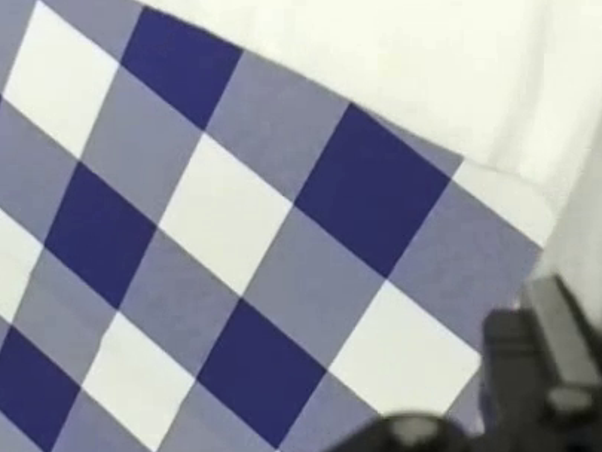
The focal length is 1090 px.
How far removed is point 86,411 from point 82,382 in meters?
0.013

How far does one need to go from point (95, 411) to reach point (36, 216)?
3.27 inches

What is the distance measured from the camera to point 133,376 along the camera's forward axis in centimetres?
43.3

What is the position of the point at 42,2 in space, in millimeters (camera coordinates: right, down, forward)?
(-93, -81, 401)

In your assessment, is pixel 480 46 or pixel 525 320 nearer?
pixel 525 320

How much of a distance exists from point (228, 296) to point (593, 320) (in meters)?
0.248

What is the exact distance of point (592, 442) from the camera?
12.0cm

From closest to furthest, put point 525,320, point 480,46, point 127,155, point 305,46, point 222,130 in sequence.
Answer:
point 525,320, point 480,46, point 305,46, point 222,130, point 127,155

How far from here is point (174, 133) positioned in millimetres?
387

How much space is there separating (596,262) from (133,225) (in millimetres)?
272

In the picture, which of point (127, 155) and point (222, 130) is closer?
point (222, 130)

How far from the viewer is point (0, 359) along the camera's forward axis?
18.57 inches

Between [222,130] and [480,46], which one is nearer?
[480,46]

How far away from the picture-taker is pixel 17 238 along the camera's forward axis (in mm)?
444

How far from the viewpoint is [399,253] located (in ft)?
1.157

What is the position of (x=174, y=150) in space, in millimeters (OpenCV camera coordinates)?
(-44, -27, 389)

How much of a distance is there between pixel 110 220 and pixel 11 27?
0.263 ft

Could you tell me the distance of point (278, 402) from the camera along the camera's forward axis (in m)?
0.399

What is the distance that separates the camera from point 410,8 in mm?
323

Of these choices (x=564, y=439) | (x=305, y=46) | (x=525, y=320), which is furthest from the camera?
(x=305, y=46)

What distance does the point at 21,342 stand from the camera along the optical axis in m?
0.462

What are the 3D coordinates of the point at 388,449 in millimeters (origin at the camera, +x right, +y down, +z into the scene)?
(9, 24, 116)

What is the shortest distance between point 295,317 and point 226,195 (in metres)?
0.049
